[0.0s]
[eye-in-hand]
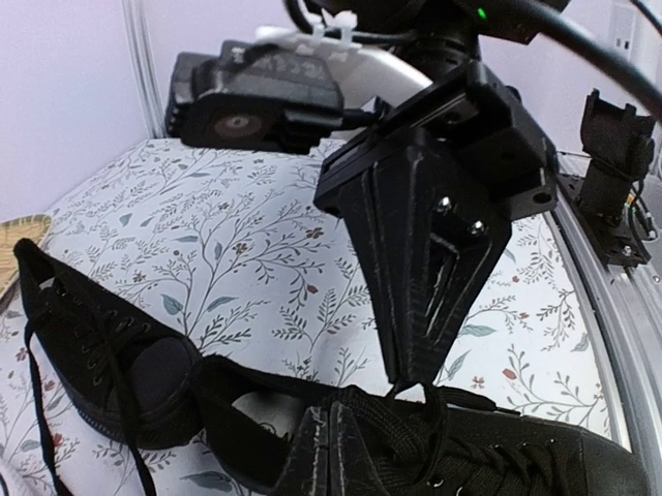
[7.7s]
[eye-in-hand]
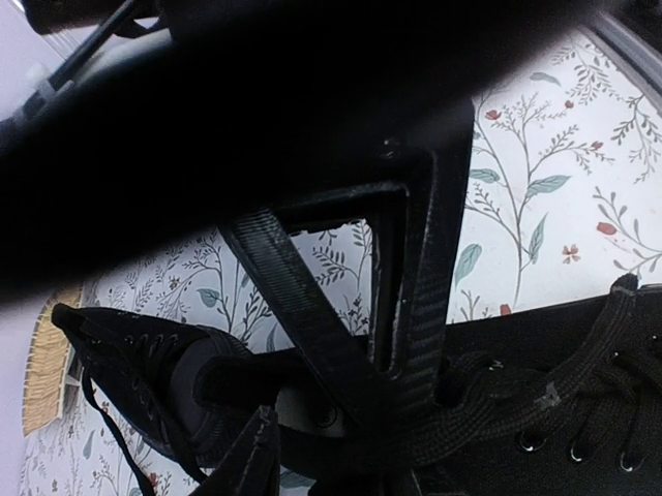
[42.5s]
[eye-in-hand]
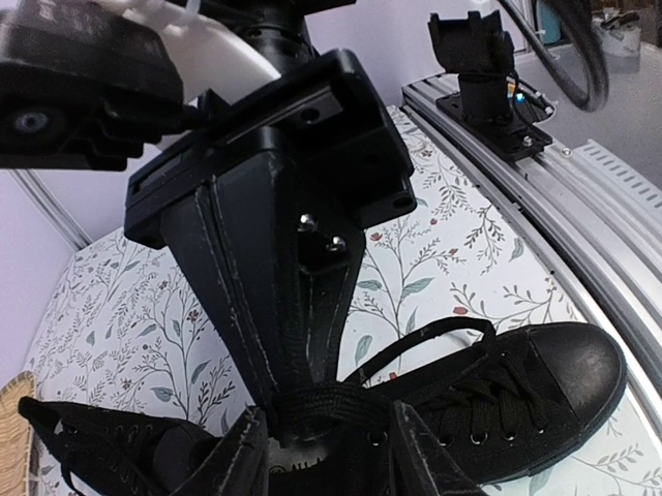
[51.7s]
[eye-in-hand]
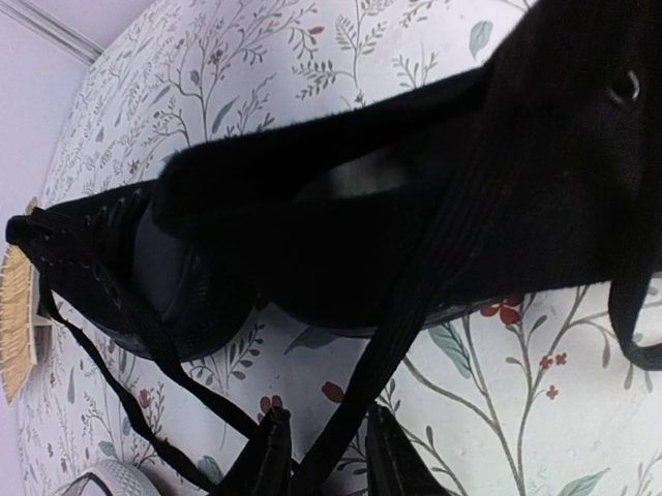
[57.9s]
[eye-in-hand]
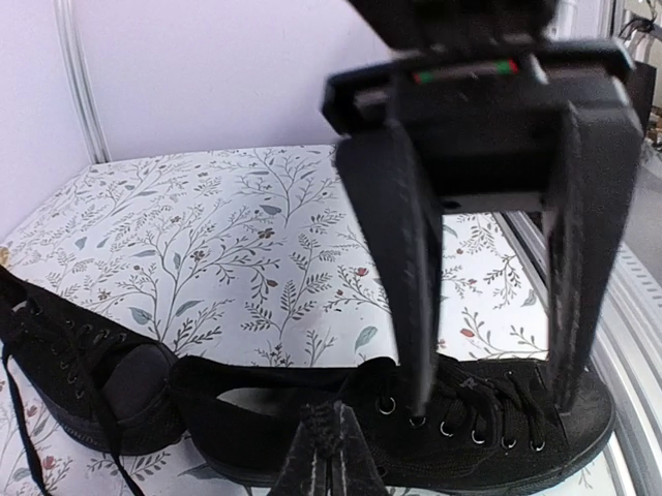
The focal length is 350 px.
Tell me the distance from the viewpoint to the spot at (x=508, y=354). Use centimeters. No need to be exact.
23 centimetres
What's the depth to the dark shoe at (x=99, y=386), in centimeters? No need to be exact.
17 centimetres
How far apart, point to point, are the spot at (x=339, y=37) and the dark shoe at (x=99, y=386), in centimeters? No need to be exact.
57 centimetres
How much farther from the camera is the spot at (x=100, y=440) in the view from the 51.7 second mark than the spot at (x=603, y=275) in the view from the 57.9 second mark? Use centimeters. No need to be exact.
12 centimetres
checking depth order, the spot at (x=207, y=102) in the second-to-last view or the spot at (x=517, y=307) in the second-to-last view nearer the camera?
The spot at (x=517, y=307) in the second-to-last view
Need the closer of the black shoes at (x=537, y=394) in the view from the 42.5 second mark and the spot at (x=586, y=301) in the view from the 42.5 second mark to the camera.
The black shoes at (x=537, y=394) in the view from the 42.5 second mark
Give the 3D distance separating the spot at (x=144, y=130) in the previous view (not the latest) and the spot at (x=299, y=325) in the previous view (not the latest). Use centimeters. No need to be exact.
22 centimetres
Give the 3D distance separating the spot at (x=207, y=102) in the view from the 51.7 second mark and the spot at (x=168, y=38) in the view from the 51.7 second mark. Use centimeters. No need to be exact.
18 centimetres
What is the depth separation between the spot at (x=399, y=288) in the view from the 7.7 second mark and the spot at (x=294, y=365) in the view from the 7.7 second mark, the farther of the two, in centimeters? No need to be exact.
4 centimetres
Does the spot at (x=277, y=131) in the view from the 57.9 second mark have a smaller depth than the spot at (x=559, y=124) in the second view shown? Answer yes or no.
No
